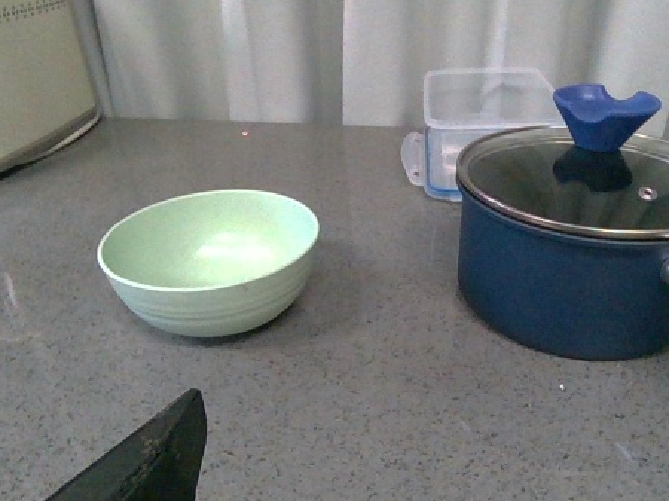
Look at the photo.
Someone directly in front of the camera, looking back at it, wants to face the green bowl located at <207, 265>. Should they turn left or right?
A) right
B) left
A
If this photo were flipped vertically, which side would the green bowl located at <207, 265> be on, left or right?
A) right
B) left
B
